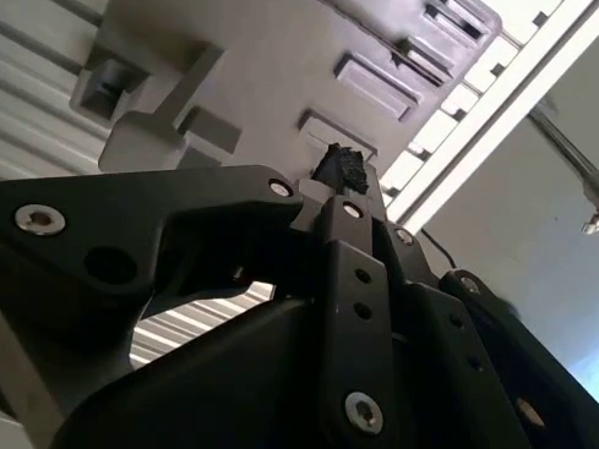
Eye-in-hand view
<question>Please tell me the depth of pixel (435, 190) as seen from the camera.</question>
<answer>37.6cm or so.</answer>
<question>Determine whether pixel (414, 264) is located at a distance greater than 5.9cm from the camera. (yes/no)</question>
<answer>Yes</answer>
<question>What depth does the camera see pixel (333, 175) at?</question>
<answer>Estimated at 14.5cm.</answer>
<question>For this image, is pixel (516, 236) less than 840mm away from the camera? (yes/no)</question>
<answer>No</answer>
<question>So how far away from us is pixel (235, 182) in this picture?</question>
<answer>About 10.4cm from the camera.</answer>
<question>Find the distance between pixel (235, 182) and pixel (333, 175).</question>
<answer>Just about 4.8cm.</answer>
